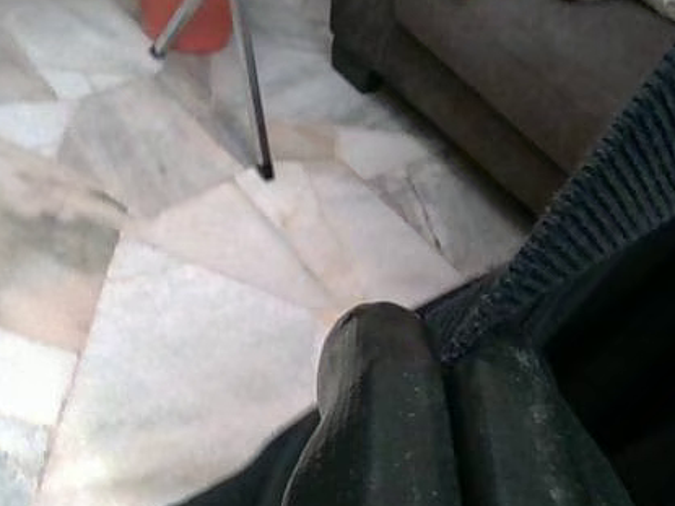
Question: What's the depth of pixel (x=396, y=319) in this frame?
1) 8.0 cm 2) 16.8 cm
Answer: 1) 8.0 cm

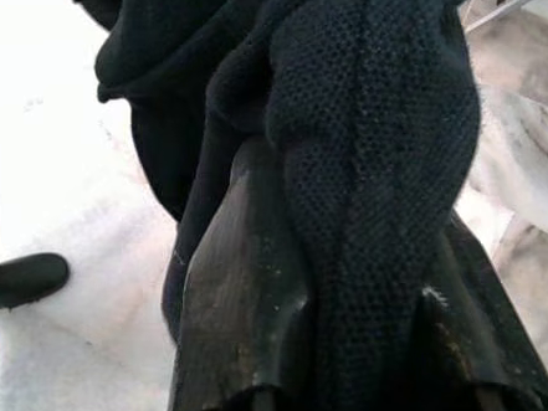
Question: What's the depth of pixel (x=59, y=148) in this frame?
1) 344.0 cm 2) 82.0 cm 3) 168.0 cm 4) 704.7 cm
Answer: 2) 82.0 cm

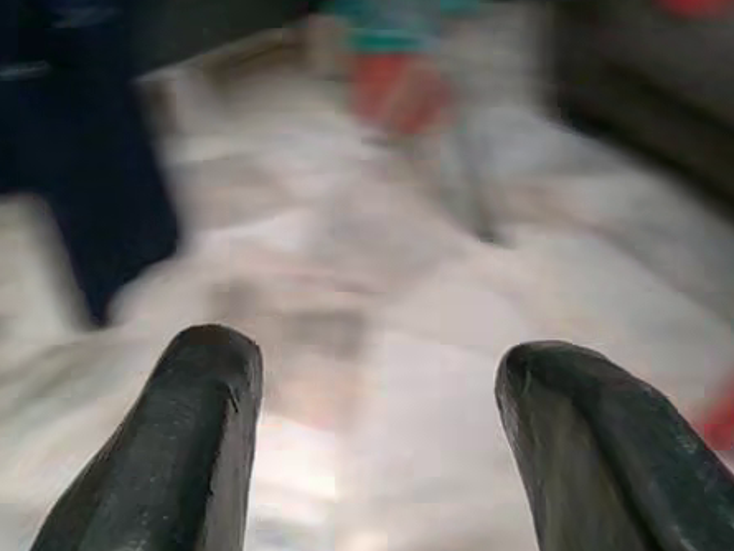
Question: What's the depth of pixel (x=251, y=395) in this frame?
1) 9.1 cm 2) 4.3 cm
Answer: 1) 9.1 cm

